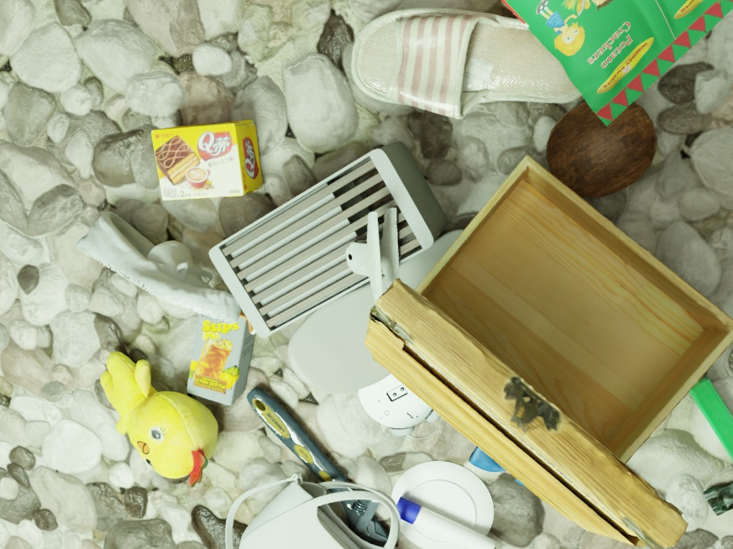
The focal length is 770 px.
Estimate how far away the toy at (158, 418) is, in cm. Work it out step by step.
Opposite edges: (100, 376), (207, 459)
Actual span ~ 17.6 cm
Span in pixels = sqrt((207 - 100)**2 + (459 - 376)**2) = 135 px
Depth = focal length * actual span / span in pixels = 770 * 17.6 / 135 = 100.4 cm
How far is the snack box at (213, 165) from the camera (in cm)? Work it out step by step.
Opposite edges: (156, 166), (259, 156)
Actual span ~ 12.2 cm
Span in pixels = sqrt((259 - 156)**2 + (166 - 156)**2) = 103 px
Depth = focal length * actual span / span in pixels = 770 * 12.2 / 103 = 91.2 cm
